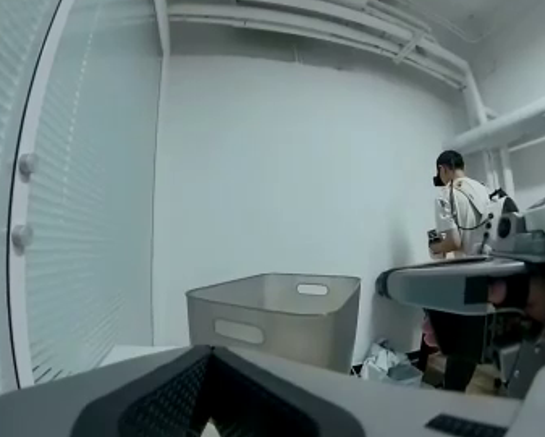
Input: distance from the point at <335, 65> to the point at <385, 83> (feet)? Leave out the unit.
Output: 1.9
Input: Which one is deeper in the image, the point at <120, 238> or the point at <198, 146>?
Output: point at <198, 146>
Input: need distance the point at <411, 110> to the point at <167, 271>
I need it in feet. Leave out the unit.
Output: 8.9
